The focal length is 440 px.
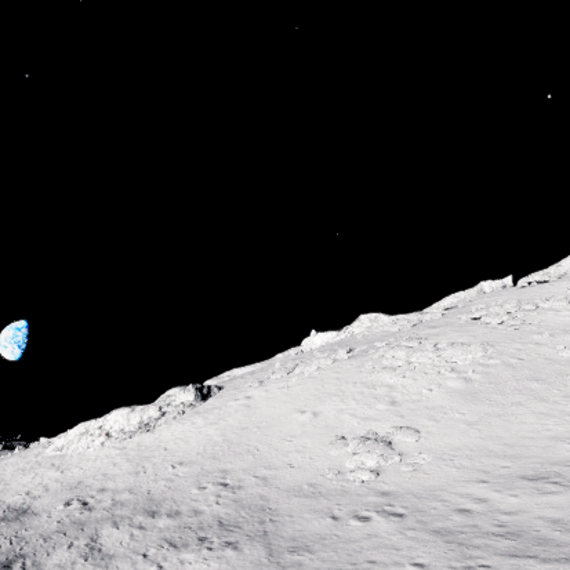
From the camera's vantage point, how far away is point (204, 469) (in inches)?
922

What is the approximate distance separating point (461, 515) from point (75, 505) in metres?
18.4

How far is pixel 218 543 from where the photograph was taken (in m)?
15.5

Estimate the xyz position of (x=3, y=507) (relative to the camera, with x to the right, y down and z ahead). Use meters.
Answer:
(-16.27, 12.95, 23.52)

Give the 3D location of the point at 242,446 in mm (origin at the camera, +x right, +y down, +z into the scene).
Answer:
(-2633, 9677, 25610)

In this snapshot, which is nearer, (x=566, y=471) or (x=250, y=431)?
(x=566, y=471)

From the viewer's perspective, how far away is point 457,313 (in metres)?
42.4

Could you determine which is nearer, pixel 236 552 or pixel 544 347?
pixel 236 552

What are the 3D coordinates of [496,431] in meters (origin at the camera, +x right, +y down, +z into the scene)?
(9.39, 6.75, 20.82)

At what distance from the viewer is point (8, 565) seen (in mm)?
15711

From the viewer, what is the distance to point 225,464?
23625mm

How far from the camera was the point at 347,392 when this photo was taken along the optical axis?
29782 mm

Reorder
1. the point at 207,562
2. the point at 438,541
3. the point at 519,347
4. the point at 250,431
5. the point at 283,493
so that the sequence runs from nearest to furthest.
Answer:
the point at 438,541
the point at 207,562
the point at 283,493
the point at 250,431
the point at 519,347

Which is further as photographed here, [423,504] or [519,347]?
[519,347]

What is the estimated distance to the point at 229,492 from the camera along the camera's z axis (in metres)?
20.0

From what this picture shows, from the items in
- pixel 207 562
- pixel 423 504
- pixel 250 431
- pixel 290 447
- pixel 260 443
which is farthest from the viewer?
pixel 250 431

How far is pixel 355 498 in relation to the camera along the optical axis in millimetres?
17208

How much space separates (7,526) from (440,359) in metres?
26.9

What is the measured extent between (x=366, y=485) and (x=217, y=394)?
23.4 metres

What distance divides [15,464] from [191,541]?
99.6 ft

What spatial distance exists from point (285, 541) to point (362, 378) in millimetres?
17612

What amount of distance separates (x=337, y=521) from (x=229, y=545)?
3.92m

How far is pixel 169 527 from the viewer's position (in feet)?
57.0
